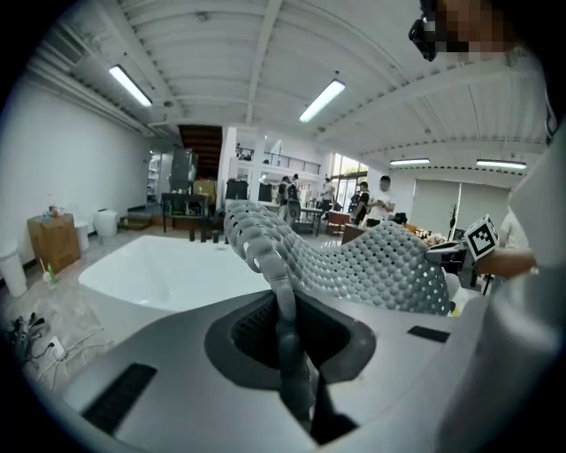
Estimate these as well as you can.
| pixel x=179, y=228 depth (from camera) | 267 cm |
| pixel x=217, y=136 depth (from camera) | 300 cm |
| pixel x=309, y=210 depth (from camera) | 336 cm |
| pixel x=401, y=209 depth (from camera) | 396 cm |
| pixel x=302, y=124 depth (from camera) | 275 cm |
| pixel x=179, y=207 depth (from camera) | 263 cm |
